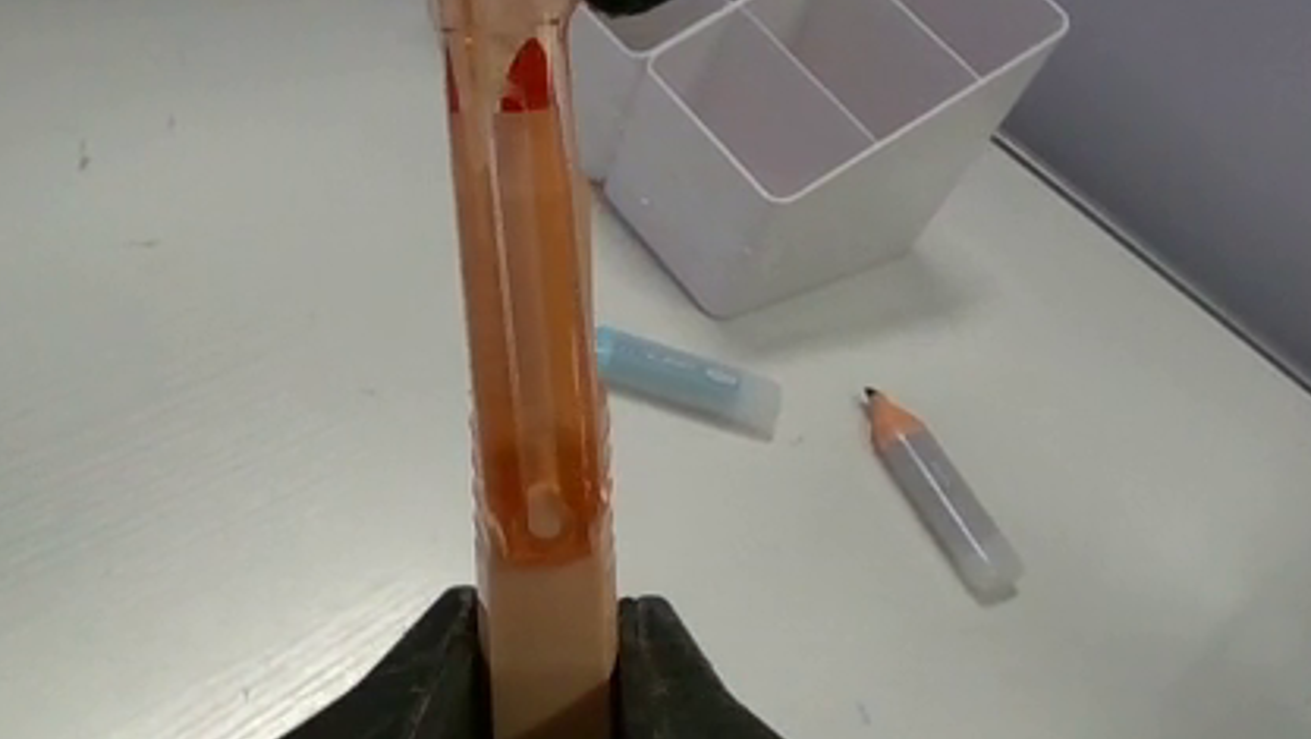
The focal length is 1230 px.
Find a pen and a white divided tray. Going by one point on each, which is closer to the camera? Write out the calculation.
Pen: at (529, 309), depth ≈ 10.6 cm
White divided tray: at (850, 89), depth ≈ 55.2 cm
Compare the depths: 10.6 < 55.2
Closer: pen
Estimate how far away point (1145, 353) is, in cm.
61.8
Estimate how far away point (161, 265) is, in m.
0.465
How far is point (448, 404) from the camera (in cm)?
46.3
